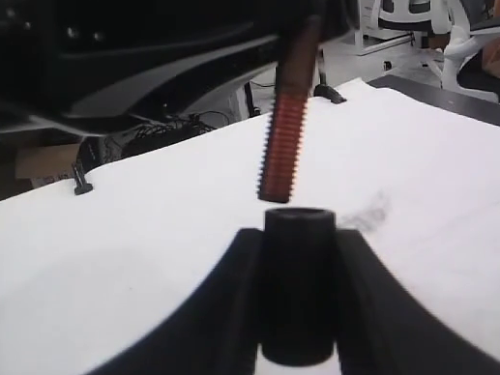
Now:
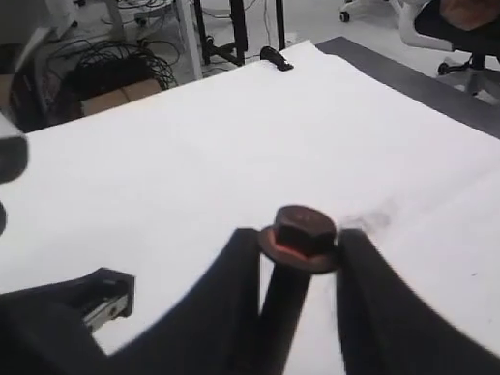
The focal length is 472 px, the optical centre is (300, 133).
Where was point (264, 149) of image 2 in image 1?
[326, 164]
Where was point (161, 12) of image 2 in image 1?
hidden
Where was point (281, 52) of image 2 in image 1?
[335, 88]
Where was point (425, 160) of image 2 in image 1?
[487, 165]
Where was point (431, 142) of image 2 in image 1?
[491, 150]
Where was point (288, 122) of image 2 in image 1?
[347, 142]
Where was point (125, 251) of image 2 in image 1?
[202, 248]
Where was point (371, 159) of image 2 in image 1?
[433, 167]
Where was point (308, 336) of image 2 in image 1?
hidden
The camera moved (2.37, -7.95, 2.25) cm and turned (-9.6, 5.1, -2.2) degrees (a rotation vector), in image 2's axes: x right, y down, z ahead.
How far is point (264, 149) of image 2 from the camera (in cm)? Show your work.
Match in image 1: (326, 164)
Lens distortion: small
With the camera's turn undone = (326, 164) rotated by (9.6, -5.1, 2.2) degrees = (284, 85)
Disparity in y = 85 − 149 = -64 px
Pixels from centre = 85 − 133 = -48 px
Depth = (focal length × move down − pixels from centre × move ahead) / disparity = (472 × (-7.95) − (-48) × 2.25) / (-64) = (-3752.4 − (-108)) / (-64) = -3644.4 / (-64) = 56.9 cm
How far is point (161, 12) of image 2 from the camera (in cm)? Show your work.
Match in image 1: hidden, so can't triangulate
Estimated depth ≈ 294.7 cm
